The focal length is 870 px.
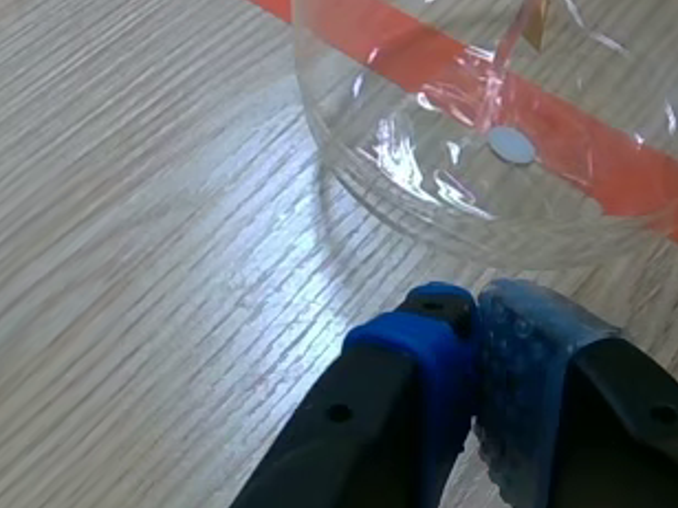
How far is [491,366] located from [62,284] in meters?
0.089

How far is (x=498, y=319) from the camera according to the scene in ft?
0.468

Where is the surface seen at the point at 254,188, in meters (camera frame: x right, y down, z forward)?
(-0.018, -0.014, 0.190)

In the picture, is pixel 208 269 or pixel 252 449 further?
pixel 208 269

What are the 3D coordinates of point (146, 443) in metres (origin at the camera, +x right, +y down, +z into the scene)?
(-0.035, 0.034, 0.159)

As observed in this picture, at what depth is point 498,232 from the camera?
177 mm

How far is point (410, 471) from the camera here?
5.01 inches

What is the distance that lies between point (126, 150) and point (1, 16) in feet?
0.194

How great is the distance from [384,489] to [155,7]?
155 mm

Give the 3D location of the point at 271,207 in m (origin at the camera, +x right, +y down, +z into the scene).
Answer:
(-0.014, -0.010, 0.186)

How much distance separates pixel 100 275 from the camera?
0.180 metres

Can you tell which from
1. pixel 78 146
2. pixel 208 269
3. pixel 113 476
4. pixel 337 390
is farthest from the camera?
pixel 78 146

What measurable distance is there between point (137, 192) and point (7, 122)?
0.039 m

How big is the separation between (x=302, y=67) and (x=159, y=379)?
0.273 ft

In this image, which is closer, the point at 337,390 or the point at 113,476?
the point at 337,390

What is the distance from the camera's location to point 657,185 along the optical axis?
0.182 metres

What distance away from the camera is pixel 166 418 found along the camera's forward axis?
0.161m

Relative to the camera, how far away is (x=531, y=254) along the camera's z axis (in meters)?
0.173

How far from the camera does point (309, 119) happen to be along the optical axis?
19.8 cm

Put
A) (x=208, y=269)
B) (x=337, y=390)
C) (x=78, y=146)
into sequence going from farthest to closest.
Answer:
(x=78, y=146), (x=208, y=269), (x=337, y=390)

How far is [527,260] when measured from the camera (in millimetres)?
173

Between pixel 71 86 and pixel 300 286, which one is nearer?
pixel 300 286

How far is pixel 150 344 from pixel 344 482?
8.2 cm
